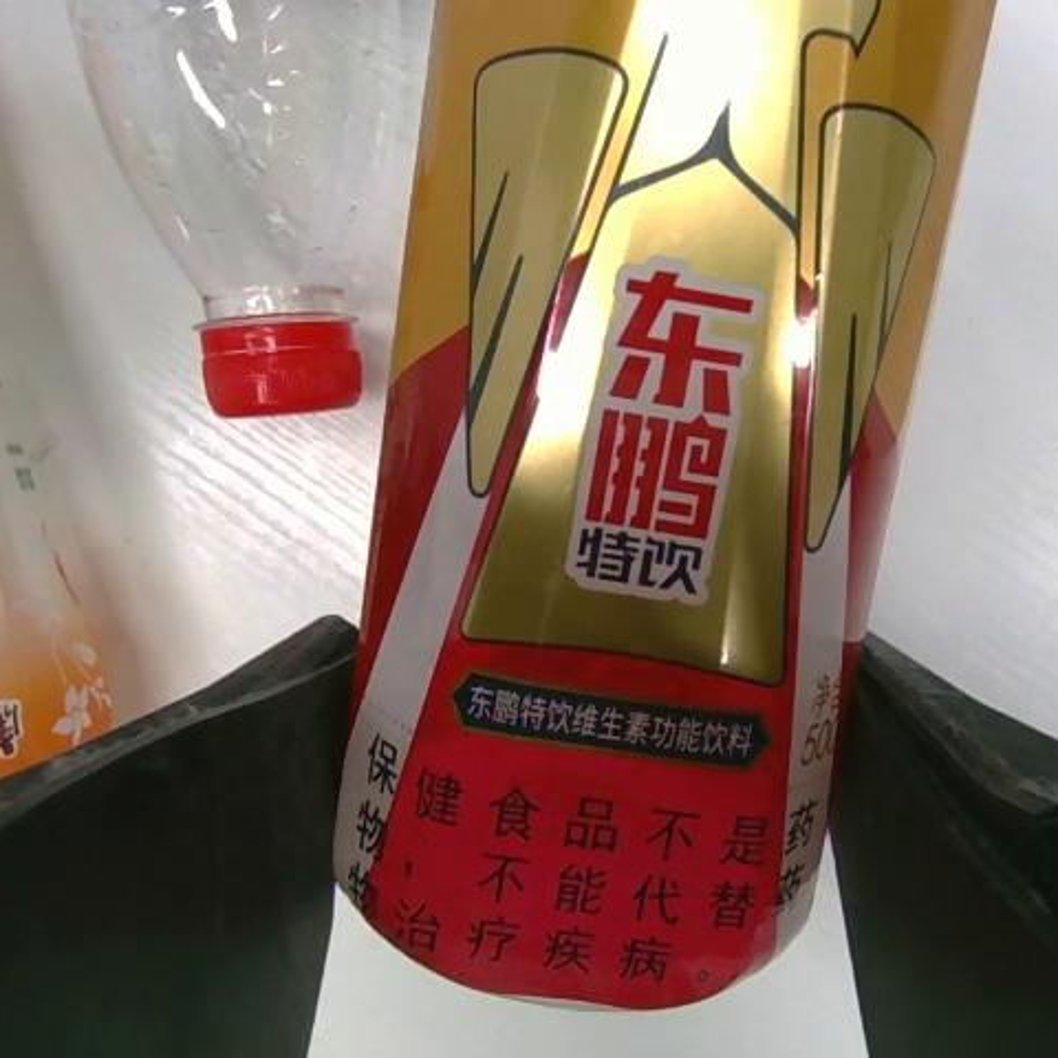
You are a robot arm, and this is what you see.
> Hauling the bottle at pixel (693,155) over to the red cap at pixel (278,358), which side of the bottle at pixel (693,155) is the leading side, right or left?
(1) right
(2) left
(2)
> If motion from the red cap at pixel (278,358)'s position to the bottle at pixel (693,155)'s position continued one more equal step, would it end up to the right or left of the bottle at pixel (693,155)?
(1) right
(2) left
(1)
> If two balls were rolled at equal speed straight from the camera, one to the bottle at pixel (693,155) and one to the red cap at pixel (278,358), which object would be hit first, the red cap at pixel (278,358) or the bottle at pixel (693,155)?
(1) the bottle
(2) the red cap
(1)
